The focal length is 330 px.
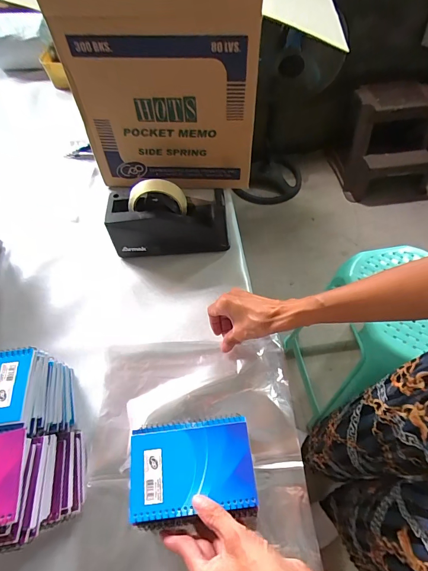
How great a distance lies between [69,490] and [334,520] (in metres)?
0.944

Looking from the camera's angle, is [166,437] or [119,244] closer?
[166,437]

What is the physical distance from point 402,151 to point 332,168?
1.258 feet

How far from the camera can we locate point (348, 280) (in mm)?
862

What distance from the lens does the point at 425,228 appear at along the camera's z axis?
1.878 meters

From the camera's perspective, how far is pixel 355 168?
193.3cm

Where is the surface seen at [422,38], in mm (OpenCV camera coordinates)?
(1195, -1412, 1896)

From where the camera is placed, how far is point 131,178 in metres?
0.695

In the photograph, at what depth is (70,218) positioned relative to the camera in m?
0.676

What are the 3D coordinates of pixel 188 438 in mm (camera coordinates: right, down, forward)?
(-29, 174, 377)

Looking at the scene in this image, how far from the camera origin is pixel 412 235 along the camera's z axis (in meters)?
1.883

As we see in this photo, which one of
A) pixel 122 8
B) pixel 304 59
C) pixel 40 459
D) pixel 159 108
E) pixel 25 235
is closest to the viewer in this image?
pixel 40 459

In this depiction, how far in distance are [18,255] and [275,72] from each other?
1254 mm

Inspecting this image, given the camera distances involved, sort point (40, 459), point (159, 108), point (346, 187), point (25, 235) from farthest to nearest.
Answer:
point (346, 187), point (25, 235), point (159, 108), point (40, 459)

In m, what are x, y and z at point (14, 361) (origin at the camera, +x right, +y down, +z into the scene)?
(-0.234, 0.089, 0.389)

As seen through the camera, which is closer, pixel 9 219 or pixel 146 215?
pixel 146 215

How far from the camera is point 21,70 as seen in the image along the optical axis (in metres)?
1.054

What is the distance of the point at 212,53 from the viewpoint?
490 millimetres

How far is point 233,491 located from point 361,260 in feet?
2.360

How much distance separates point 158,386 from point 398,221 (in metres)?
1.845

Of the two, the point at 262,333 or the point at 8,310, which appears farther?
the point at 8,310

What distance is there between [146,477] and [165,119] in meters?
0.548

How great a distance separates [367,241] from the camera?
1819 millimetres
